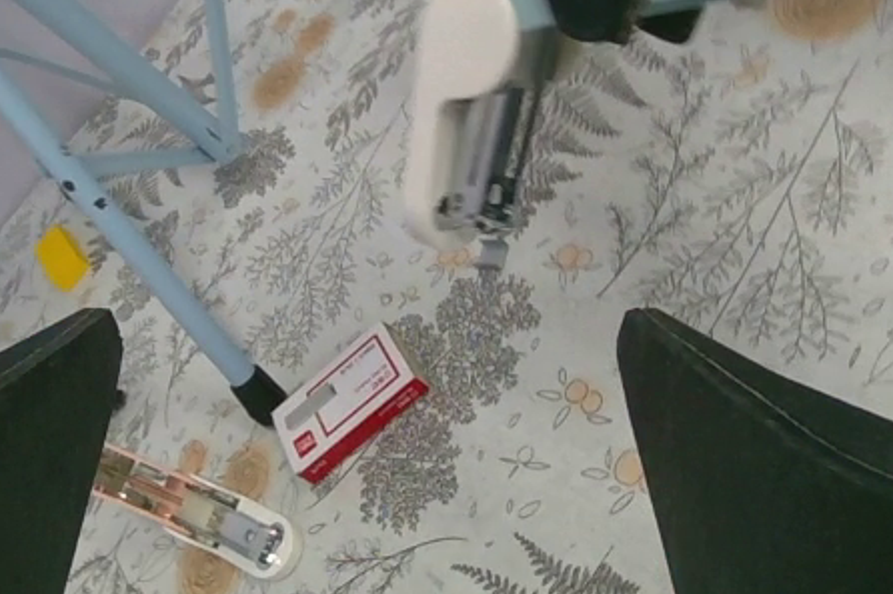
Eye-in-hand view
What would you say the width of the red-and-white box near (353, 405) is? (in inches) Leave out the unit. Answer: 1.5
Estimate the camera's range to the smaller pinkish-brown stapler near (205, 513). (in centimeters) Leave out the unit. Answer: 37.7
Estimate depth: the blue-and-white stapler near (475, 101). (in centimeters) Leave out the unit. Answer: 18.1
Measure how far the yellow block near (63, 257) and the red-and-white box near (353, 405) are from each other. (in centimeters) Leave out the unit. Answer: 28.5
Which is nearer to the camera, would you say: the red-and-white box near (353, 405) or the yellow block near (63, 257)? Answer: red-and-white box
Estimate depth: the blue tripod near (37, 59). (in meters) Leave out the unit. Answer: 0.612
